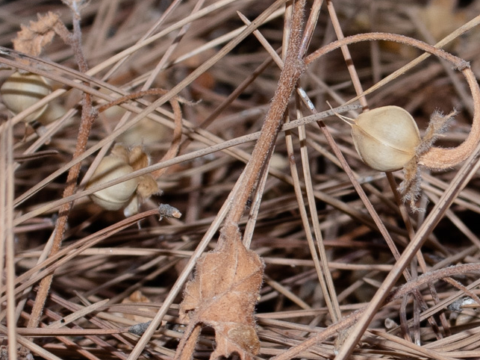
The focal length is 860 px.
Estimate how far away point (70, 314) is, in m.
0.10
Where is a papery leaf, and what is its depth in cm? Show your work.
Location: (227, 296)
Edge pixels: (224, 230), (229, 354)
Apparent size = √((229 − 224)² + (354 − 230)²) = 124 px
True size ≈ 1.2 cm
Distance = focal length × true size / apparent size = 860 × 1.2 / 124 = 8.3 cm
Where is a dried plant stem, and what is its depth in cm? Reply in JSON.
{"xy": [241, 190], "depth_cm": 9.3}
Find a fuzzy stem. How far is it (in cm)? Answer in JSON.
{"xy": [293, 28], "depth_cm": 9.3}
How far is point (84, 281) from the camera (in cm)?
11.4
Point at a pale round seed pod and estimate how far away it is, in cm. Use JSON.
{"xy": [386, 137], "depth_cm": 8.6}
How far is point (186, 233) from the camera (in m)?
0.12
